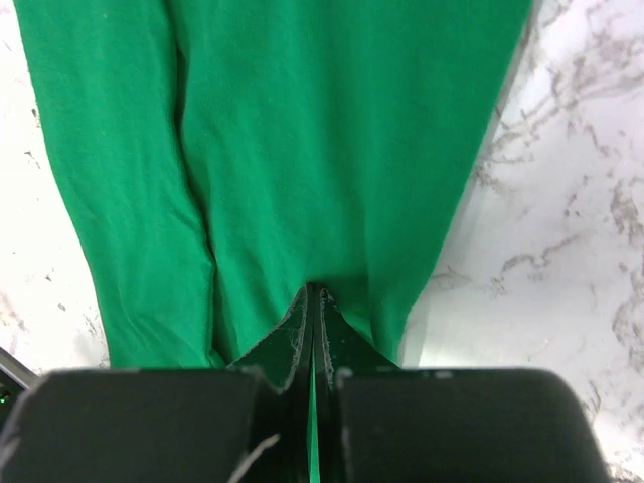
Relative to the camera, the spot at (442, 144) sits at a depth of 0.106 m.
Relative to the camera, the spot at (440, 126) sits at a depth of 0.105 m.
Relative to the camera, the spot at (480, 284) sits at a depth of 0.119 m.
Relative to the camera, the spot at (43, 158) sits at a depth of 0.224 m.
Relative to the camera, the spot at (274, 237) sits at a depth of 0.150 m.
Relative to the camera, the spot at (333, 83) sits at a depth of 0.115 m.
